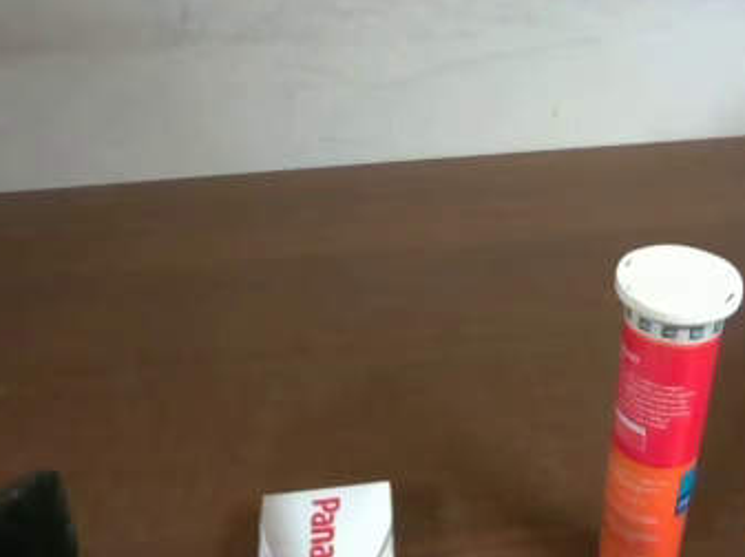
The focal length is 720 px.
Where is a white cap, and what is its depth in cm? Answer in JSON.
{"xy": [677, 284], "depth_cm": 20.0}
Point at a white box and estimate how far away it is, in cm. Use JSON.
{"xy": [323, 527], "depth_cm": 26.2}
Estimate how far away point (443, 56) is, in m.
0.585
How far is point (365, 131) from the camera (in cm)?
61.3
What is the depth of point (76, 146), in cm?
60.2
